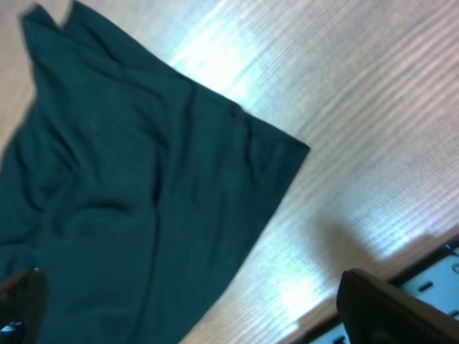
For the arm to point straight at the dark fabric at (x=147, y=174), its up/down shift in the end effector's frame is 10 cm down.
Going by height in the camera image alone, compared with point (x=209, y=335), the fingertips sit higher.
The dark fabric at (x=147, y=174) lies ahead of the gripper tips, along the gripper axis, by 28 cm.
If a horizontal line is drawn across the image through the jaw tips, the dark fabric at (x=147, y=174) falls above it.
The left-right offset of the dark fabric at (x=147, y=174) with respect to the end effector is 6 cm left.
